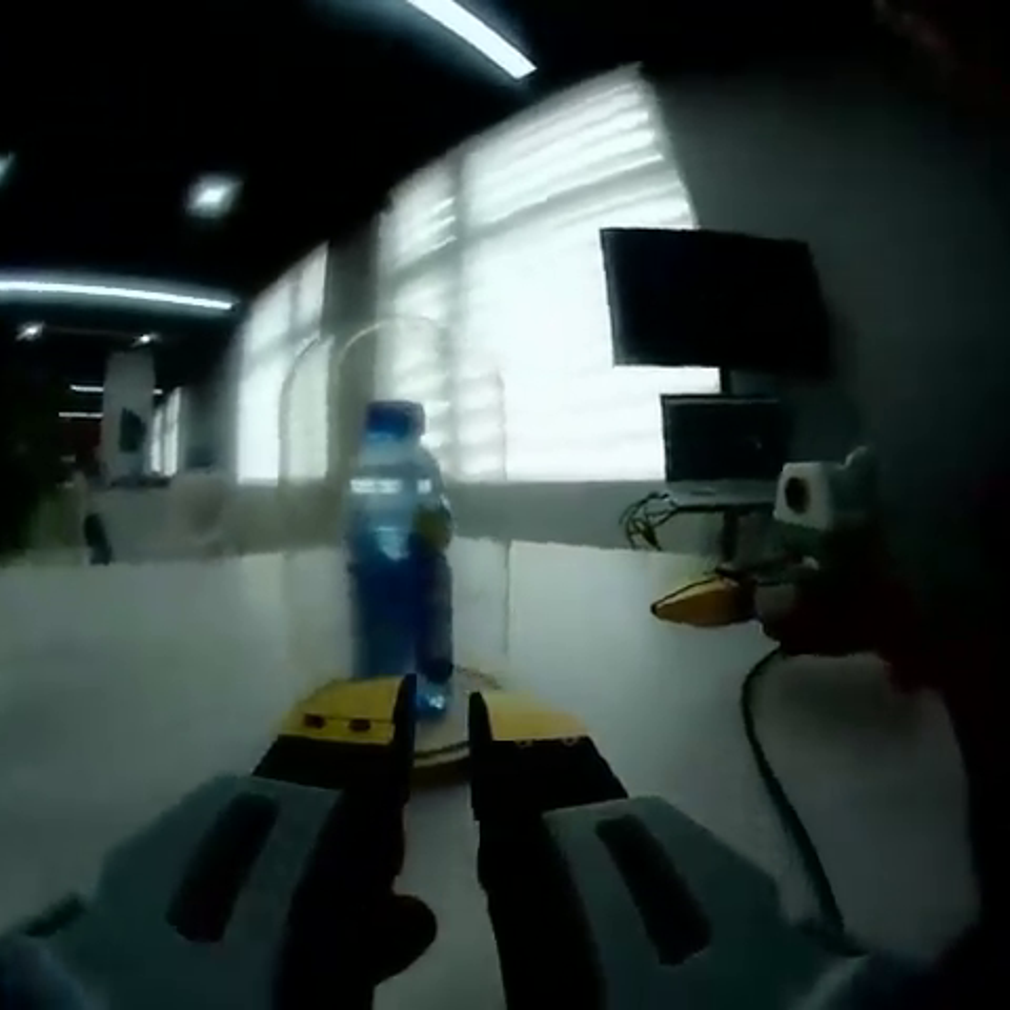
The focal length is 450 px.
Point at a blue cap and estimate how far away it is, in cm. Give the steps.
Position in the image: (396, 419)
Edge pixels: (367, 418), (423, 418)
Apparent size = 423 − 367 = 56 px
Actual size ≈ 3.6 cm
Distance = focal length × actual size / apparent size = 450 × 3.6 / 56 = 28.9 cm
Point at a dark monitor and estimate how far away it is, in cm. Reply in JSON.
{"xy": [701, 299], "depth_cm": 91.6}
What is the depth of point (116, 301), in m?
3.068
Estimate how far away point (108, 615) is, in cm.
45.1
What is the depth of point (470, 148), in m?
1.953
